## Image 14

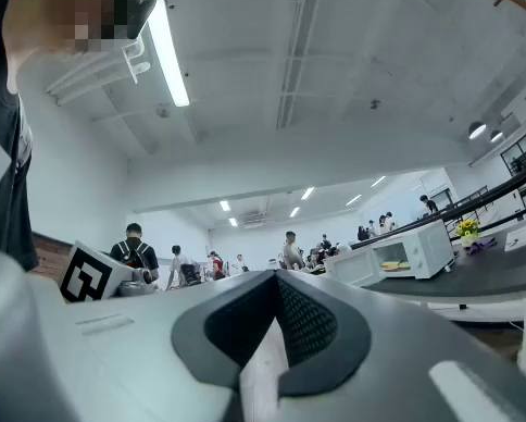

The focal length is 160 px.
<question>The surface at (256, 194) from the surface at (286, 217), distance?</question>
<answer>2.96 meters</answer>
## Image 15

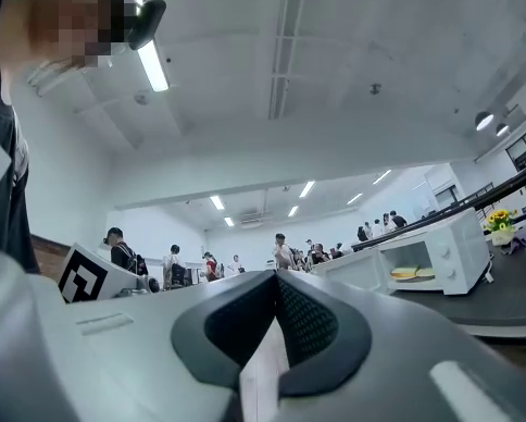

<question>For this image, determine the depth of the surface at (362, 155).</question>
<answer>2.50 meters</answer>
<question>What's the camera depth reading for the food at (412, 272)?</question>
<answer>0.57 meters</answer>
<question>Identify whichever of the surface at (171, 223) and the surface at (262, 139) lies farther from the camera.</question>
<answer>the surface at (171, 223)</answer>
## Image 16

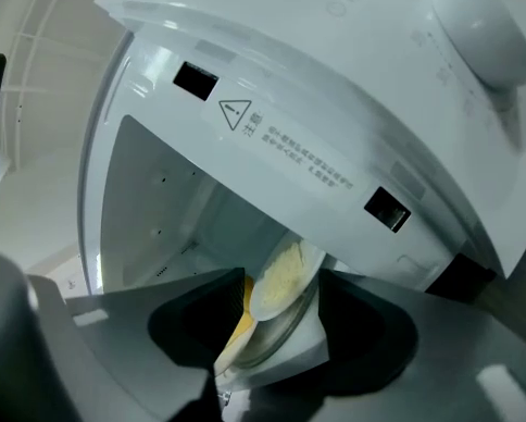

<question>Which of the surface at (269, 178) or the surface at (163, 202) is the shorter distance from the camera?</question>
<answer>the surface at (269, 178)</answer>
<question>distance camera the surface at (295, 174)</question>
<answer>0.06 meters</answer>
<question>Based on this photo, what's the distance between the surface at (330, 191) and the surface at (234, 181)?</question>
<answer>0.04 meters</answer>
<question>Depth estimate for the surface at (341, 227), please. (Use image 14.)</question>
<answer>5.29 meters</answer>
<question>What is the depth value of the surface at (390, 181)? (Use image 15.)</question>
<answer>4.63 meters</answer>
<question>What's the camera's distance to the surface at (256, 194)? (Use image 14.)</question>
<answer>2.69 meters</answer>
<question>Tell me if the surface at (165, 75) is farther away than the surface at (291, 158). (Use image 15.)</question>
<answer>no</answer>
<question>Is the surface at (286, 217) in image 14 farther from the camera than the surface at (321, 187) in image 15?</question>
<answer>yes</answer>
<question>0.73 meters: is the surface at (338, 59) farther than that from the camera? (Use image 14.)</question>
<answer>yes</answer>
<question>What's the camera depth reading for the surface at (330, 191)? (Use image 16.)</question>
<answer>0.06 meters</answer>
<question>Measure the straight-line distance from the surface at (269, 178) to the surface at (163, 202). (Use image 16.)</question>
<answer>0.22 meters</answer>
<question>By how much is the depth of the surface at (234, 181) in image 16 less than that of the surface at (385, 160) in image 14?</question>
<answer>2.73 meters</answer>
